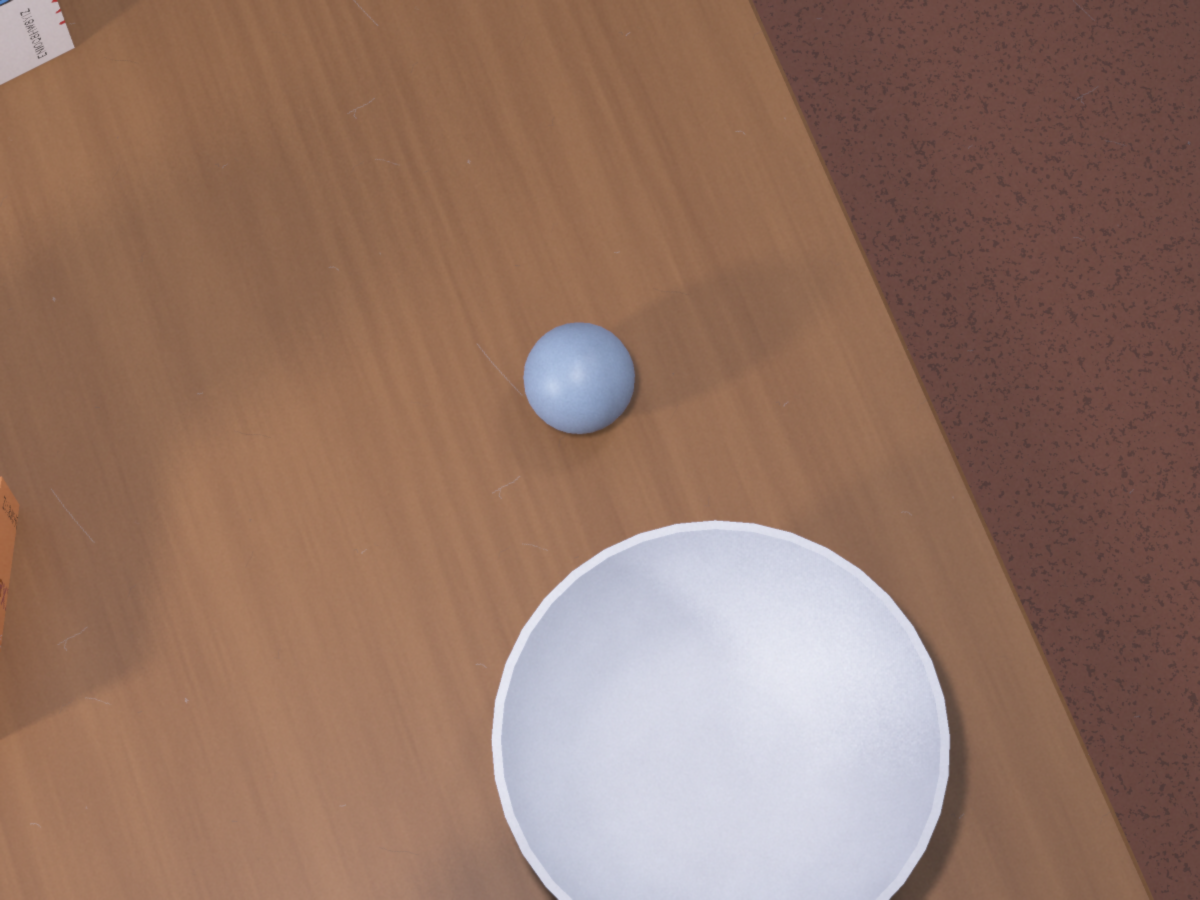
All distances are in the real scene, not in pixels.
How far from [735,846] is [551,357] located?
0.181 m

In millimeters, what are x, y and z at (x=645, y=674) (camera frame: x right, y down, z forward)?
(16, 79, 909)

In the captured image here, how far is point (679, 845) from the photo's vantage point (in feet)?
2.917

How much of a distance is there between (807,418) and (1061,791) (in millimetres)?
162

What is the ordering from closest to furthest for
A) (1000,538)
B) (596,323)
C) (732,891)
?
(732,891) → (596,323) → (1000,538)

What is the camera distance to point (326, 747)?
0.903 metres

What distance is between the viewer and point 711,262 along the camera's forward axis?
96.8 centimetres

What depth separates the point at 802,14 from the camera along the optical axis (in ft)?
6.442

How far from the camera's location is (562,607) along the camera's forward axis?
0.883 meters

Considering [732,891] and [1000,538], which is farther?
[1000,538]

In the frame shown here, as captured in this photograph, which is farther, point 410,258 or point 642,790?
point 410,258

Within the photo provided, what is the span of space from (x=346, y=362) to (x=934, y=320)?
98.8 cm

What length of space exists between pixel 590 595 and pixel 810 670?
0.083 meters

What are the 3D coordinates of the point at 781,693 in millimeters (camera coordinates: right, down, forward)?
(63, 85, 907)

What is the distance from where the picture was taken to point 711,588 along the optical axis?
90.4cm

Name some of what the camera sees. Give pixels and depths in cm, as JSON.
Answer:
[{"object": "bowl", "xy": [720, 725], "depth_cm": 90.4}]

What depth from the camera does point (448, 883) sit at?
88.8cm

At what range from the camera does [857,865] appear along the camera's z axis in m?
0.871
